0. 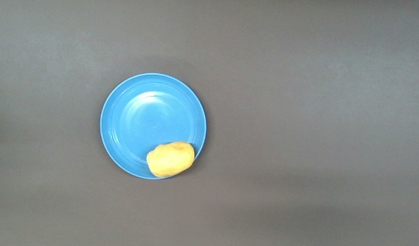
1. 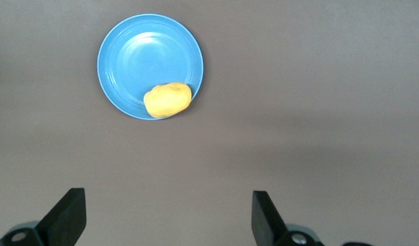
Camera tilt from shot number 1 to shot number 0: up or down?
Up.
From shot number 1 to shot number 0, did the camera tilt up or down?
Up.
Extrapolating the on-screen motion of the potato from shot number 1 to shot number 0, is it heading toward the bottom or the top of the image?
The bottom.
